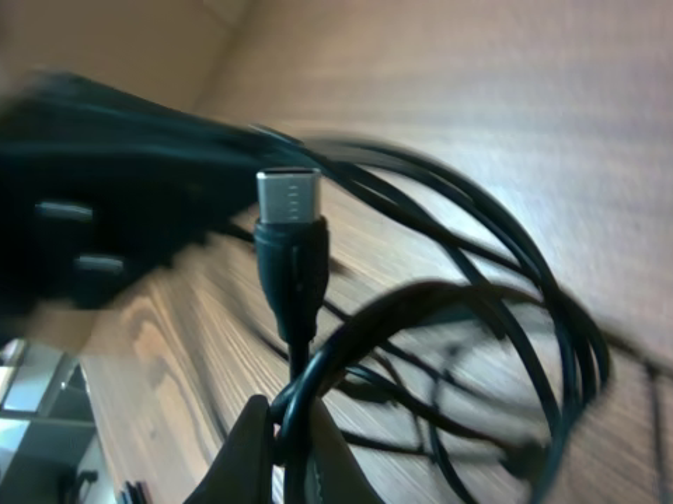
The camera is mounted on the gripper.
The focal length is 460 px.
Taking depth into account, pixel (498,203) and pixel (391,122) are 15 cm apart.
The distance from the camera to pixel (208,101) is 77 cm.
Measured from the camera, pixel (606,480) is 23 cm away.
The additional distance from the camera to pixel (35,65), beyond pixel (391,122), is 21 cm.
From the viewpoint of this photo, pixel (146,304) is 68 cm away.
